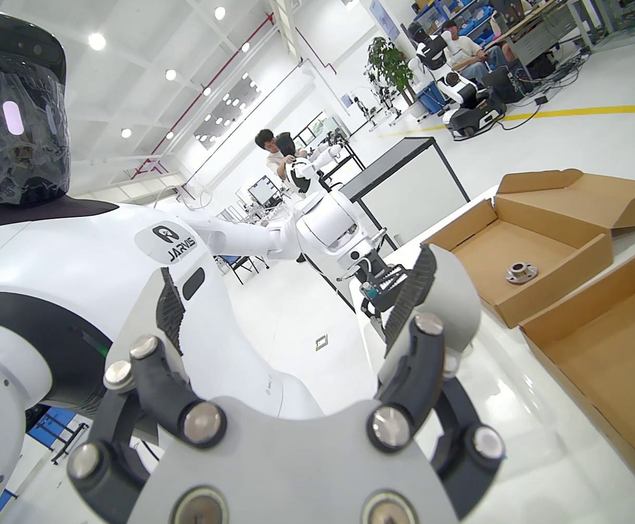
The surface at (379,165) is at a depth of 1209 mm.
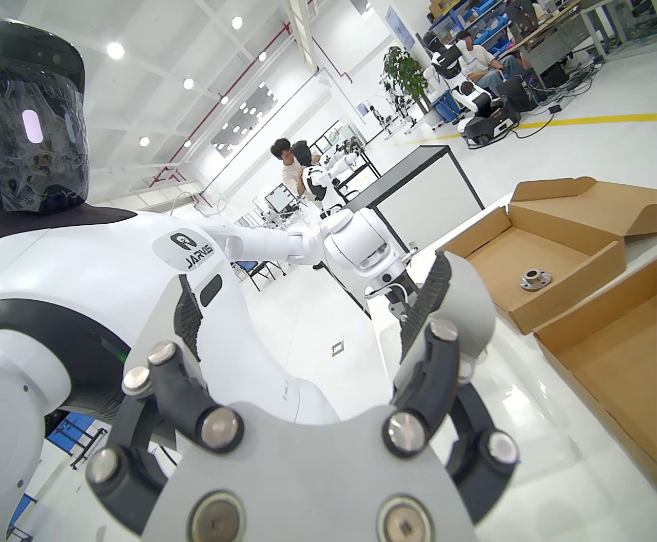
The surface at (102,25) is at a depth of 2575 mm.
